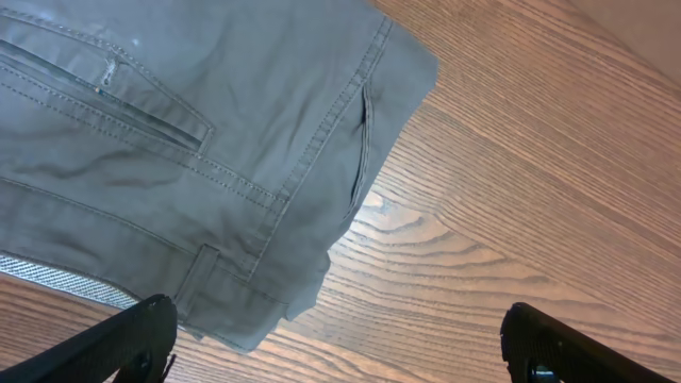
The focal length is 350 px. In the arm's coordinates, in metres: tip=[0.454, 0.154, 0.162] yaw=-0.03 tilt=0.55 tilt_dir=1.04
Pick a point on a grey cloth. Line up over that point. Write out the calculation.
Grey cloth: pixel (204, 116)
Spot straight below the gripper: (282, 249)
Offset right in the picture ≈ -0.048 m
Offset up in the picture ≈ 0.083 m
Picture right, in the arm's axes = (cos(yaw), sin(yaw)) = (cos(-0.03), sin(-0.03)) = (1.000, -0.030)
Picture up, in the arm's axes = (-sin(yaw), cos(yaw)) = (0.030, 1.000)
Move = offset right × picture right + offset up × picture up = -0.048 × (1.000, -0.030) + 0.083 × (0.030, 1.000) = (-0.046, 0.084) m
Target = tip + move = (0.454, 0.154) + (-0.046, 0.084) = (0.408, 0.238) m
Length of the move = √((-0.046)² + 0.084²) = 0.096 m
Lined up before moving (within 0.02 m)? 0.096 ≥ 0.02, so no
